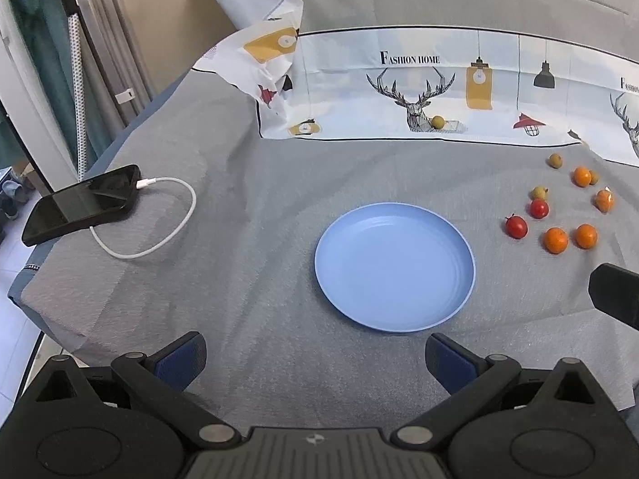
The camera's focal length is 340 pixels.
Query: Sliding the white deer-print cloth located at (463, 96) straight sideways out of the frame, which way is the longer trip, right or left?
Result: Left
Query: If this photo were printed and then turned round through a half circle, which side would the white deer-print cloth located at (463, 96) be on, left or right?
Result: Left
